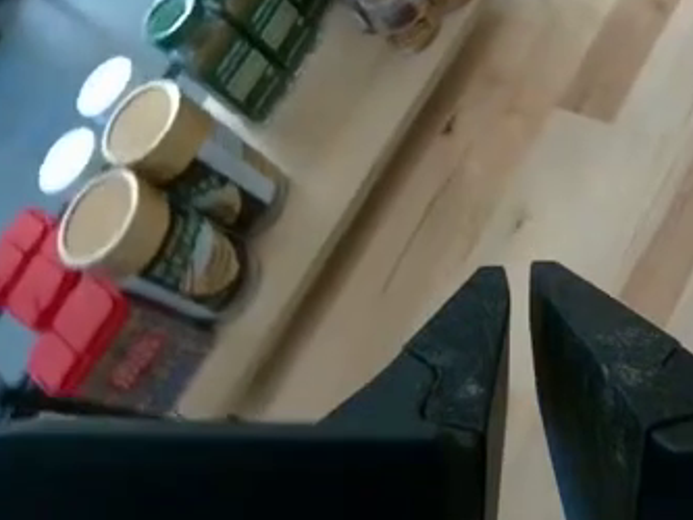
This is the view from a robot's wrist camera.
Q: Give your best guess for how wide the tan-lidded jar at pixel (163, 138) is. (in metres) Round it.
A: 0.06
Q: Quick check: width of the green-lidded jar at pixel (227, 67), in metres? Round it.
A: 0.04
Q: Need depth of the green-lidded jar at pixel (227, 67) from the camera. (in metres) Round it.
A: 0.48
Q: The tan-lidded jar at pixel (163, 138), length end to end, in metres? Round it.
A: 0.12
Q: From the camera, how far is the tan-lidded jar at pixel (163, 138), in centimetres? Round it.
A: 39
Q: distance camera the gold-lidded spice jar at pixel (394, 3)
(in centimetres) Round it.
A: 45
